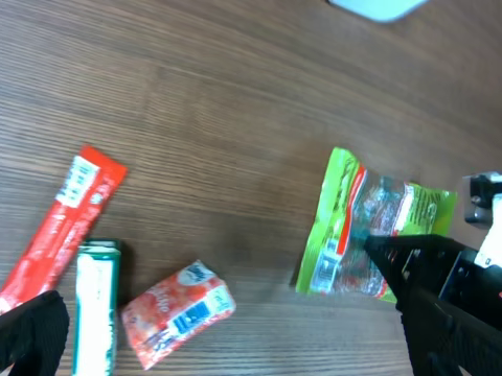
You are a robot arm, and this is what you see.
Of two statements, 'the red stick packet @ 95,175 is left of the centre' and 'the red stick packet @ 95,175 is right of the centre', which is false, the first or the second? the second
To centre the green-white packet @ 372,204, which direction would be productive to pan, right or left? right
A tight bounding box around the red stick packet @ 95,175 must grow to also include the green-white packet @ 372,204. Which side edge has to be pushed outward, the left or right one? right
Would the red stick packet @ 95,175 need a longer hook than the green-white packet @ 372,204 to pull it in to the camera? no
